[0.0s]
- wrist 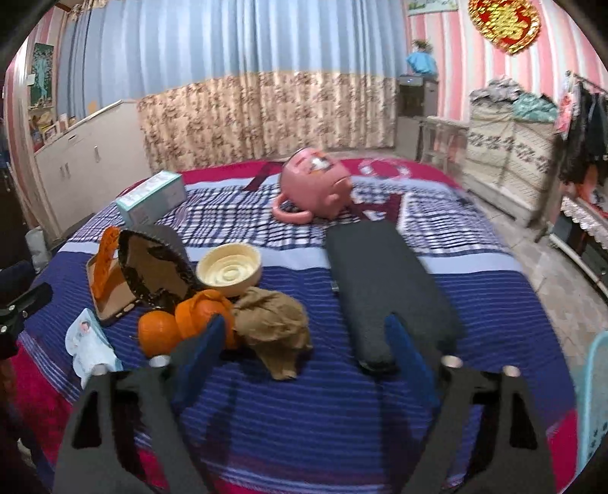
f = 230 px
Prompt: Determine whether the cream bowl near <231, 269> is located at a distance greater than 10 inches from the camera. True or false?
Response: false

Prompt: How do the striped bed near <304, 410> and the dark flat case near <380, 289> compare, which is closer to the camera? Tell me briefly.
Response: The striped bed.

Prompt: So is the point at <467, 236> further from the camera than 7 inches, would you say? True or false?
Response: true

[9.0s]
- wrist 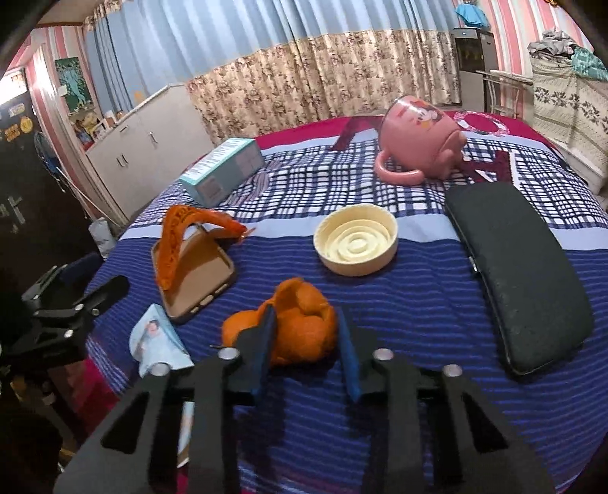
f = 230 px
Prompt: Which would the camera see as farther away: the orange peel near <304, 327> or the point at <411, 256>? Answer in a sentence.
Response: The point at <411, 256> is the more distant one.

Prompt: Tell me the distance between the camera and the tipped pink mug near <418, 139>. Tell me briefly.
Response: 6.8 inches.

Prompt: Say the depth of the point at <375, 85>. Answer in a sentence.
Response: It's roughly 73.1 inches from the lens.

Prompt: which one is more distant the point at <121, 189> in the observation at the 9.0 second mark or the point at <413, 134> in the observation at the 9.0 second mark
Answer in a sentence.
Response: I think the point at <121, 189> in the observation at the 9.0 second mark.

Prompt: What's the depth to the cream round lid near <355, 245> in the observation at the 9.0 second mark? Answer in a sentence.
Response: I'd say 6.3 inches.

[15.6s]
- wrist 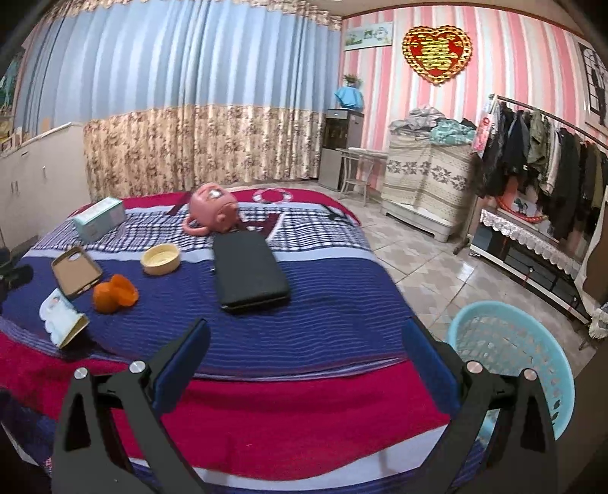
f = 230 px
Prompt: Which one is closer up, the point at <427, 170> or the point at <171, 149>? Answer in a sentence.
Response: I'd say the point at <427, 170>.

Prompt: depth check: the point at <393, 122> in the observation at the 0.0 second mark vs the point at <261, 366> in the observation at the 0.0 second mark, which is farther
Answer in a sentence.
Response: The point at <393, 122> in the observation at the 0.0 second mark is more distant.

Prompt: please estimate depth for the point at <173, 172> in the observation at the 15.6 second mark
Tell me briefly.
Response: Close to 79.8 inches.

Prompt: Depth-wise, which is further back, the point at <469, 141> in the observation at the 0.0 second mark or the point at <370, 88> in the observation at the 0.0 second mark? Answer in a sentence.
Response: The point at <370, 88> in the observation at the 0.0 second mark sits farther back.

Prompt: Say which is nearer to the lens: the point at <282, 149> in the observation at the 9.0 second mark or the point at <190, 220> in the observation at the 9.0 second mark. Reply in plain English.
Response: Going with the point at <190, 220> in the observation at the 9.0 second mark.

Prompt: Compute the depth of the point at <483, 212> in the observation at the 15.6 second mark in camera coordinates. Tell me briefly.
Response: About 55.7 inches.

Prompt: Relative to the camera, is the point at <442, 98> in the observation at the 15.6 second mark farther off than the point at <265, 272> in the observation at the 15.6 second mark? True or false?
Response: true

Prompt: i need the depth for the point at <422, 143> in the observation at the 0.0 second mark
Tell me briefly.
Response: Depth: 84.5 inches.

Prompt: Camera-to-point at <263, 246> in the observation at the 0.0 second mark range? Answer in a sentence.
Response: The point at <263, 246> in the observation at the 0.0 second mark sits about 9.7 inches away.

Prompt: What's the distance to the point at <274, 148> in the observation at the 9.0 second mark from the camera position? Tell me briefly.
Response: Around 13.3 inches.

